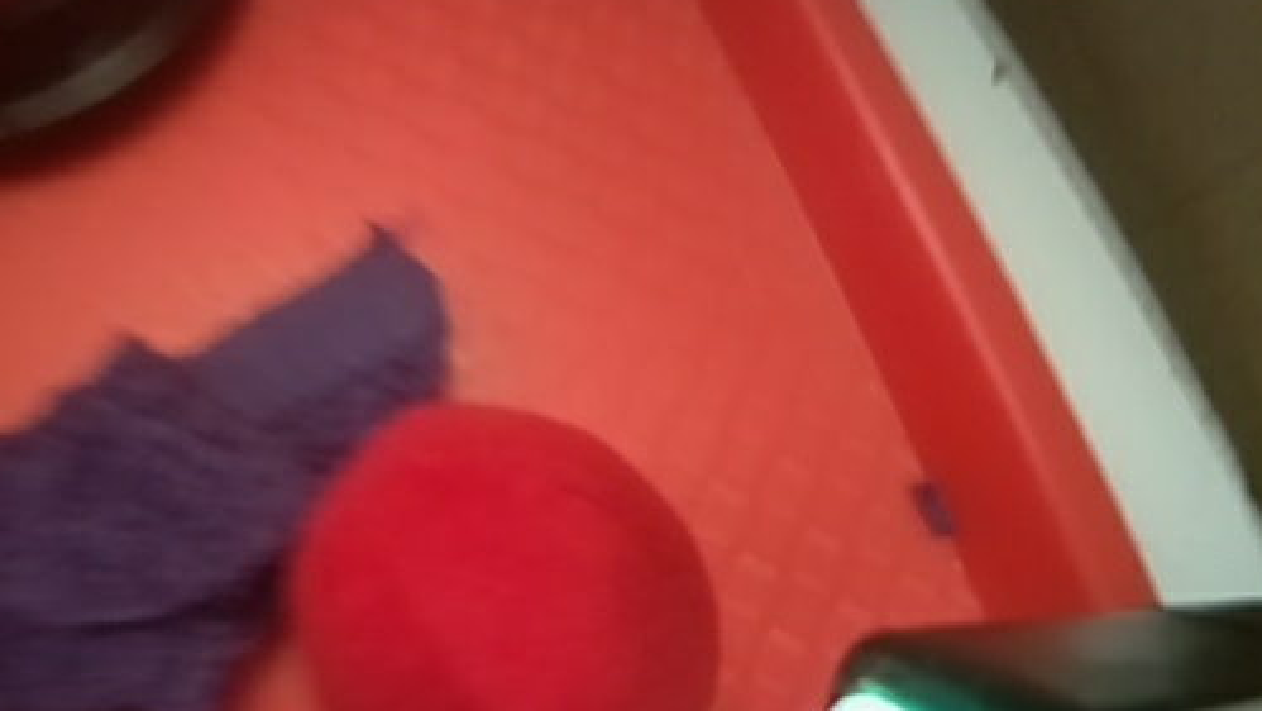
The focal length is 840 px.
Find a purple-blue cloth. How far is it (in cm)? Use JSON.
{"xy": [87, 562], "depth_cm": 9.4}
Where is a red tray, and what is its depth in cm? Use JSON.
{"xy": [593, 69], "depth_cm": 14.2}
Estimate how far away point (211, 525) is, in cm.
9.4
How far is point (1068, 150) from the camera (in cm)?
15.3
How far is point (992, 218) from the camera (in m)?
0.147
